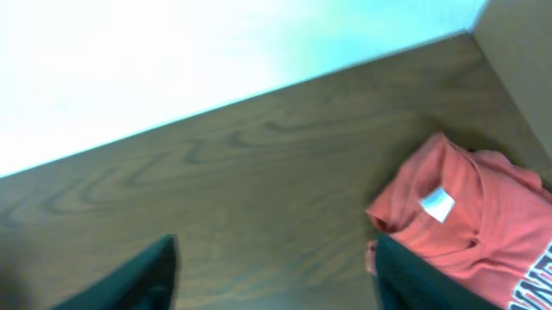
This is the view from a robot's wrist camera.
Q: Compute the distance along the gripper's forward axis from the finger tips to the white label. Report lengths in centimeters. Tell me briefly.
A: Estimated 20.1 centimetres.
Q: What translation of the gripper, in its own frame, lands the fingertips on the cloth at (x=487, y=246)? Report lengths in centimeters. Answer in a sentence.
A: Move the gripper 23.8 centimetres right, 15.2 centimetres down and 16.8 centimetres forward.
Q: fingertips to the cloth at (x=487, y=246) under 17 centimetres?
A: No.
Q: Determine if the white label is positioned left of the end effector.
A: No.
